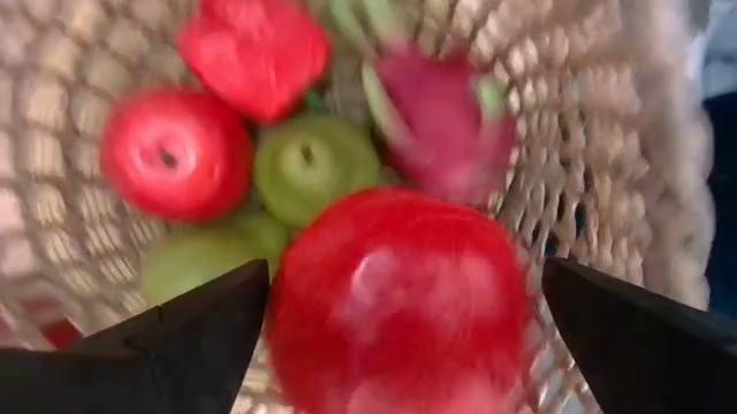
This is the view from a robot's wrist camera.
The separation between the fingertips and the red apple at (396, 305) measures 2.2 centimetres.
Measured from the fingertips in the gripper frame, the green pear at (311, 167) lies 4.2 centimetres left, 1.0 centimetres up and 9.5 centimetres forward.
